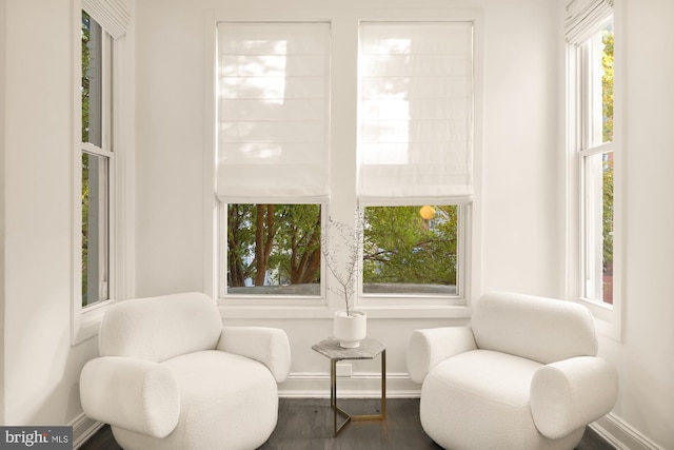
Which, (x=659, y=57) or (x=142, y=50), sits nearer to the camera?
(x=659, y=57)

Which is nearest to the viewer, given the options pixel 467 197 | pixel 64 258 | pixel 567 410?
pixel 567 410

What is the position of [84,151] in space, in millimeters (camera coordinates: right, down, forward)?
(-1477, -432, 2438)

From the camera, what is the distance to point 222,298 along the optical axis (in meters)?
3.00

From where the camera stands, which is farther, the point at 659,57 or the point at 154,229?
the point at 154,229

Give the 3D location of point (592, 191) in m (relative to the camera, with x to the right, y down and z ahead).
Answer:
(1.68, -0.22, 2.74)

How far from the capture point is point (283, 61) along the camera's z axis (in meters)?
2.90

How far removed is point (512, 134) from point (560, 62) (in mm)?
577

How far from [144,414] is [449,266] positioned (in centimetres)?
214

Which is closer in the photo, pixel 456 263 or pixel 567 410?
pixel 567 410

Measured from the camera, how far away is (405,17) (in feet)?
9.43

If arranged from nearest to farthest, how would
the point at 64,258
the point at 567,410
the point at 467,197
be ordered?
the point at 567,410 < the point at 64,258 < the point at 467,197

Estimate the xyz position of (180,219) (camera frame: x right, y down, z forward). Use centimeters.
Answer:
(-108, -4, 288)

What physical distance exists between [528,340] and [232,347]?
171 centimetres

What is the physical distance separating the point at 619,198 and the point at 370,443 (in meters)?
1.91

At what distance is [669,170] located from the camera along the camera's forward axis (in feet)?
6.52

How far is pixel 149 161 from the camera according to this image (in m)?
2.88

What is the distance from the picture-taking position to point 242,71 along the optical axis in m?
2.90

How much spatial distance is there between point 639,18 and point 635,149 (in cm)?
68

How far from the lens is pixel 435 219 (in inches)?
119

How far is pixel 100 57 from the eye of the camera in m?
2.67

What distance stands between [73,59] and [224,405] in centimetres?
194

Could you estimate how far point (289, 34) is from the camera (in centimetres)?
290
